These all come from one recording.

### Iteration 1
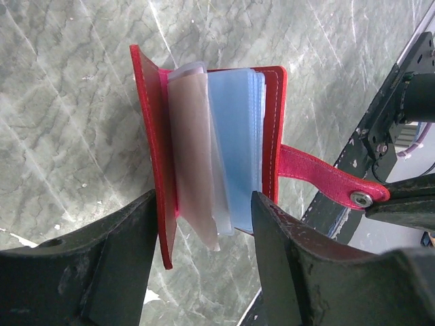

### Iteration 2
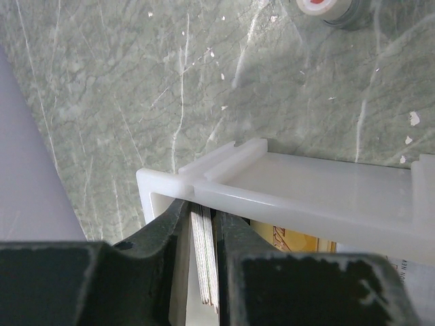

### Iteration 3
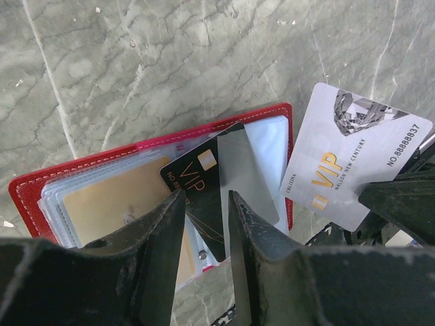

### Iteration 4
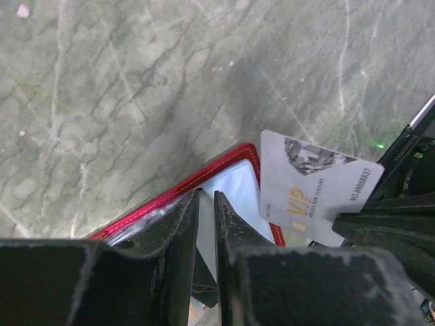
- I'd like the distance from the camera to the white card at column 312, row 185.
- 14.0 cm
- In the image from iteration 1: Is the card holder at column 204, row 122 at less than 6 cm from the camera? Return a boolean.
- False
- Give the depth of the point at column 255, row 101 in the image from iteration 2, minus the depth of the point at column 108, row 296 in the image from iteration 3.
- 12.0 cm
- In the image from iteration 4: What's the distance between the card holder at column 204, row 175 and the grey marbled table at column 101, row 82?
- 7.6 cm
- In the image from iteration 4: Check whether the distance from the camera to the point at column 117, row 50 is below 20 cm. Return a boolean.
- True
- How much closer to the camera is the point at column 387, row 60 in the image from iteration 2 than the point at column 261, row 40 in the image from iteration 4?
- 2.7 cm
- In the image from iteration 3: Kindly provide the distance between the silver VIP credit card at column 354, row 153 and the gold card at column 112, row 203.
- 12.8 cm
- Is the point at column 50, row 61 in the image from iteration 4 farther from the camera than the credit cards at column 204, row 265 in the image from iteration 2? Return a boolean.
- False
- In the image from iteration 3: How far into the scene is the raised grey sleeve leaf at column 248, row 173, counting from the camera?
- 16.7 cm
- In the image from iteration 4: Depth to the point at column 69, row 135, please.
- 12.3 cm
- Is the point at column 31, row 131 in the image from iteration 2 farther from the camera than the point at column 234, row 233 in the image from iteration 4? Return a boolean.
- True
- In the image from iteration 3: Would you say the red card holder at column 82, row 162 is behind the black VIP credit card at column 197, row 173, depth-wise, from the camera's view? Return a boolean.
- False
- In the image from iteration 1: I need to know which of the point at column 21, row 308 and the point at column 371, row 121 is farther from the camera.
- The point at column 371, row 121
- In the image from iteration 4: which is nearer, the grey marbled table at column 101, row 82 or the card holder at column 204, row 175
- The grey marbled table
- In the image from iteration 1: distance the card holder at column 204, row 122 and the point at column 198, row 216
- 5.3 cm
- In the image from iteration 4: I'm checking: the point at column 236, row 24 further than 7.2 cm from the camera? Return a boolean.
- True
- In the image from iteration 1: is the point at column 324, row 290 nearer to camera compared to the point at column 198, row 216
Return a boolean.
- True
